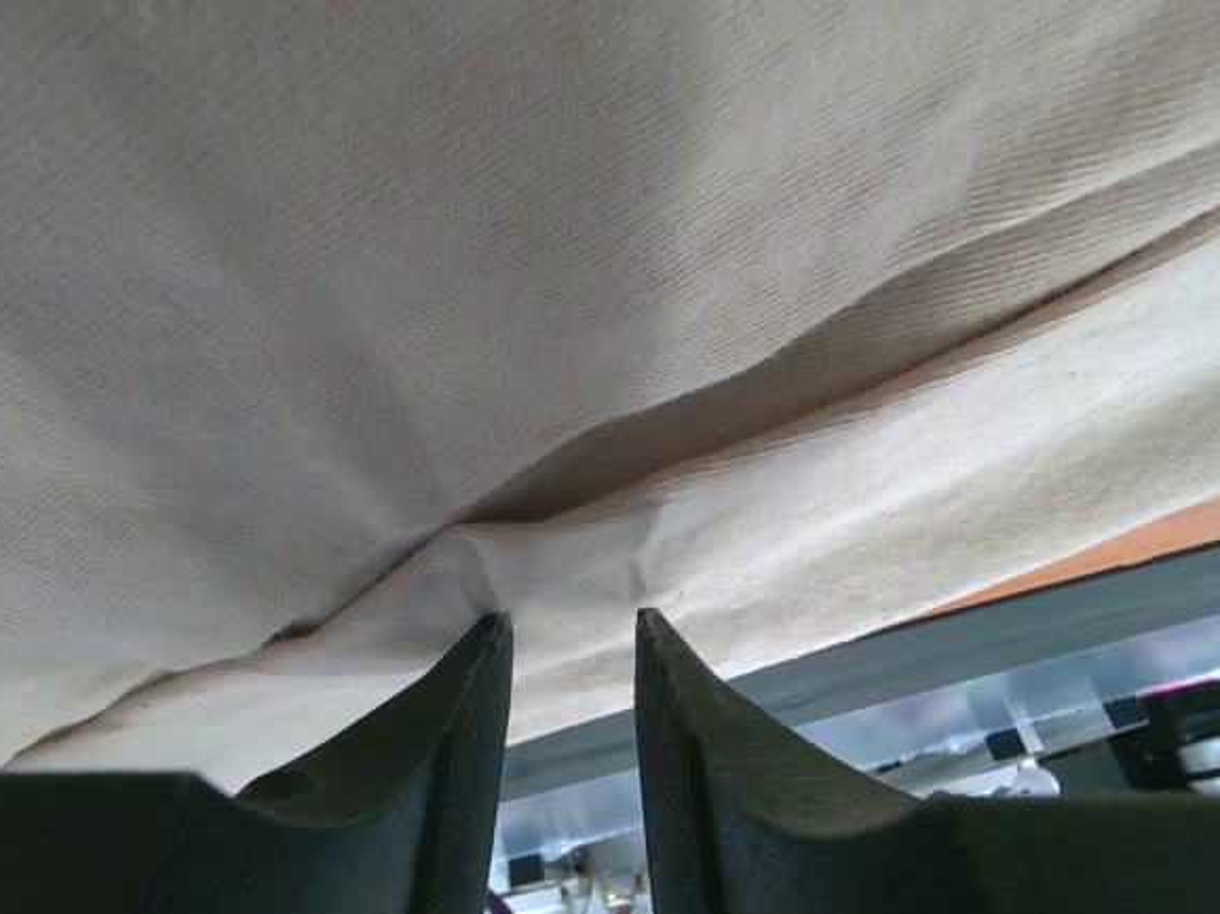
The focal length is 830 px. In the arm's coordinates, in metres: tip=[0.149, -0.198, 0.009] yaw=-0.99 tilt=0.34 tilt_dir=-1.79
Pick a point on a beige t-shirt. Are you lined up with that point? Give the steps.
Beige t-shirt: pixel (522, 317)
Spot straight below the gripper: (569, 625)
Error right in the image ≈ -0.003 m
Error up in the image ≈ 0.085 m
Image right, in the arm's axes = (cos(yaw), sin(yaw)) = (cos(-0.99), sin(-0.99)) = (0.549, -0.836)
Image up, in the arm's axes = (-sin(yaw), cos(yaw)) = (0.836, 0.549)
Move = error right × image right + error up × image up = -0.003 × (0.549, -0.836) + 0.085 × (0.836, 0.549) = (0.069, 0.049) m
Goal = tip + move = (0.149, -0.198) + (0.069, 0.049) = (0.218, -0.149) m
Distance to move = √(0.069² + 0.049²) = 0.085 m
Lined up (within 0.02 m)? 0.085 ≥ 0.02, so no
